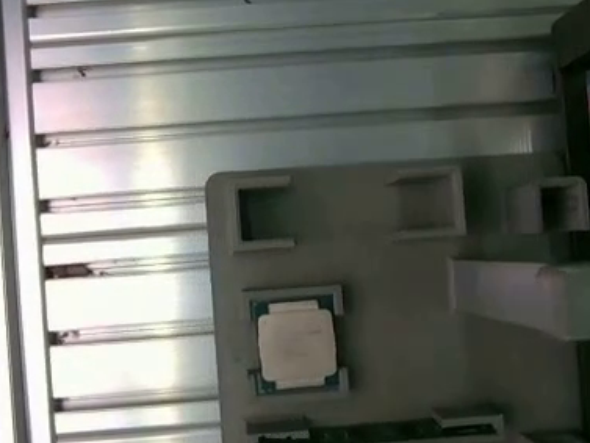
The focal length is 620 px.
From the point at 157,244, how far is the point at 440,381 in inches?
7.40

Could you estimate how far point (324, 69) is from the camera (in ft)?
1.248

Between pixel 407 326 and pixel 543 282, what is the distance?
134 mm

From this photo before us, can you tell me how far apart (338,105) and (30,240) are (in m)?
0.203

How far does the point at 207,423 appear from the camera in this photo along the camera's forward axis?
36.7cm

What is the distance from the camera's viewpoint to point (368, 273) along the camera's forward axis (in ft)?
1.219

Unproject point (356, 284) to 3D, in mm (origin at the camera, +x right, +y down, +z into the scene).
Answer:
(36, 37, 371)

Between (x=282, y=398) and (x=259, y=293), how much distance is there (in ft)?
0.201

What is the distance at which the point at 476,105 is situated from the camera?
388 mm

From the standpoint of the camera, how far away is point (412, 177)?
34.0cm

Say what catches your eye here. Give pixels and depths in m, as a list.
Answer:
- tray [413,362]: 0.372 m
- cpu [298,345]: 0.352 m

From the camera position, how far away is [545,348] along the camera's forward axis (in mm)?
379

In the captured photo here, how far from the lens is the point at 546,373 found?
14.91 inches

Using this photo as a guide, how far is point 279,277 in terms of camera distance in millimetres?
366

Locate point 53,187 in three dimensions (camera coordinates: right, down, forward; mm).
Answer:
(-145, -21, 364)
